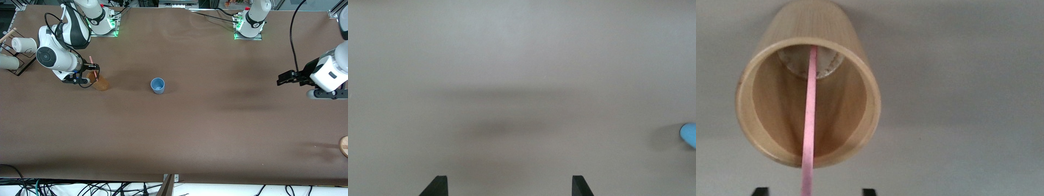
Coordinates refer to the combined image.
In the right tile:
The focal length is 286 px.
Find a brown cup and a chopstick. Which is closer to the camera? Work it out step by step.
Brown cup: pixel (811, 14), depth ~ 19.1 cm
Chopstick: pixel (809, 143), depth ~ 17.1 cm
Depths: 17.1 < 19.1
Closer: chopstick
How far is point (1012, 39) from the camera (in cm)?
27.4
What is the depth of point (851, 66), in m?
0.235
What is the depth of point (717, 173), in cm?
34.2
